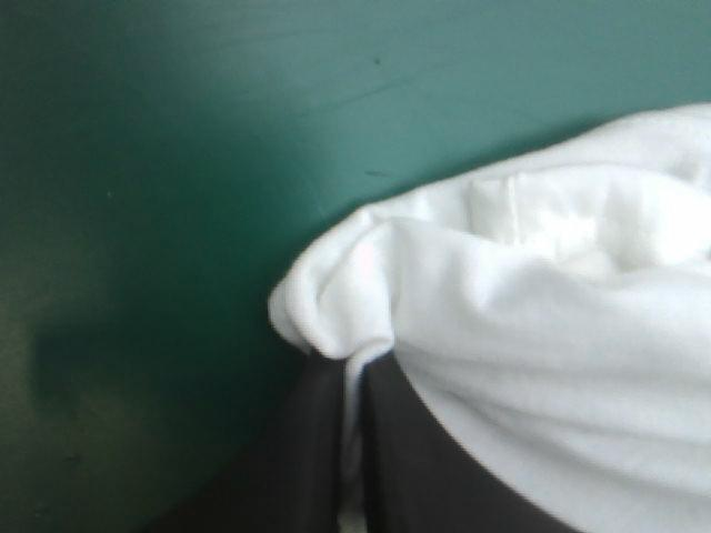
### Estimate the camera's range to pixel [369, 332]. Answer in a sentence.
From the viewpoint of this photo, pixel [369, 332] is 4.3 inches away.

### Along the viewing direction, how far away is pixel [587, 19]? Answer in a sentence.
The estimated depth of pixel [587, 19] from the camera is 4.7 inches.

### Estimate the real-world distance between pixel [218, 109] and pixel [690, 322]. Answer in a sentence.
Between pixel [218, 109] and pixel [690, 322], the distance is 4.0 inches.

